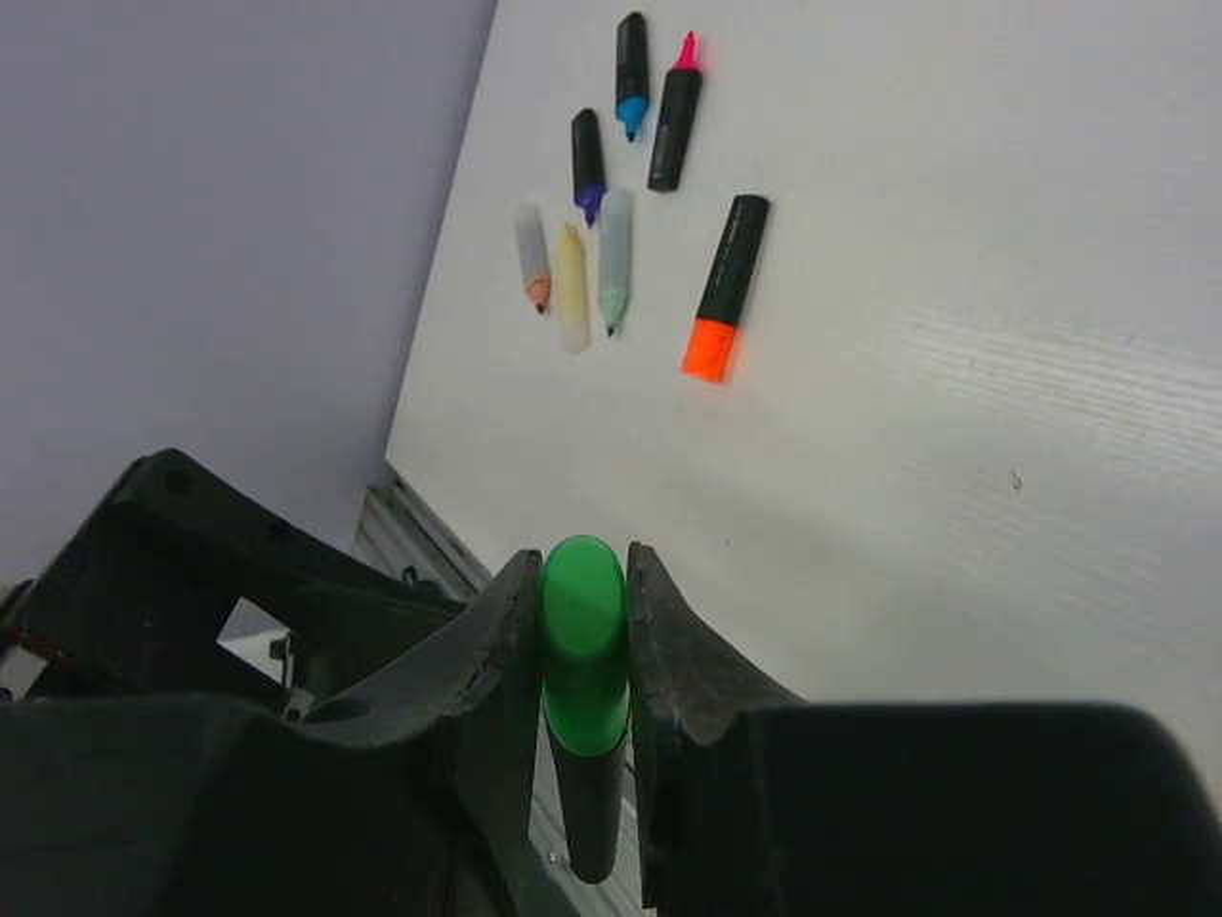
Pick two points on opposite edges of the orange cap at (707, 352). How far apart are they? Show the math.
Physical size ≈ 3.1 cm
Edge pixels: (701, 376), (717, 321)
Size in the image = sqrt((717 - 701)^2 + (376 - 321)^2) = 57 px
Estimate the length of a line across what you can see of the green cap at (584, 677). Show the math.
Physical size ≈ 4.0 cm
Edge pixels: (581, 537), (587, 755)
Size in the image = sqrt((587 - 581)^2 + (755 - 537)^2) = 218 px
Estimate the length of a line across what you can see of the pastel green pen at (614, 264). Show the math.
Physical size ≈ 10.0 cm
Edge pixels: (611, 335), (619, 190)
Size in the image = sqrt((619 - 611)^2 + (335 - 190)^2) = 145 px
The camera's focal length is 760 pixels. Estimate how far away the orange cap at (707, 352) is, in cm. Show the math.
Depth = focal length * physical size / size in the image = 760 * 3.1 / 57 = 41.3 cm
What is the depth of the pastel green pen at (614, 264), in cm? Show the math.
Depth = focal length * physical size / size in the image = 760 * 10.0 / 145 = 52.4 cm
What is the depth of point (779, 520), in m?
0.385
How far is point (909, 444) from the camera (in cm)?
33.2
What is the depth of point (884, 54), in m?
0.362
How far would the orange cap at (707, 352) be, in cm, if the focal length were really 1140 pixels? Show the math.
Depth = focal length * physical size / size in the image = 1140 * 3.1 / 57 = 62.0 cm
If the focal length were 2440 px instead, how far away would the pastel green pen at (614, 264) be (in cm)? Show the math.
Depth = focal length * physical size / size in the image = 2440 * 10.0 / 145 = 168.3 cm
